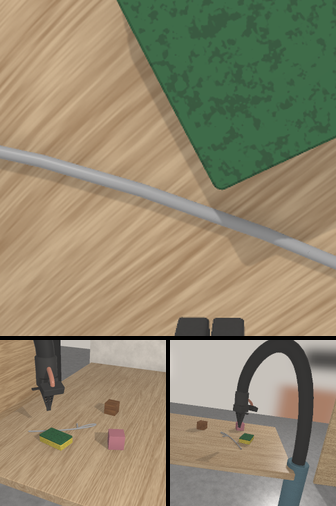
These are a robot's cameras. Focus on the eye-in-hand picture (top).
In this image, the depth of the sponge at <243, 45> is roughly 6 inches.
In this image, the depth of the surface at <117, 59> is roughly 7 inches.
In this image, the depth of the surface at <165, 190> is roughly 7 inches.
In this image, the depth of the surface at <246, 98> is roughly 6 inches.
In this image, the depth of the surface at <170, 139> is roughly 7 inches.
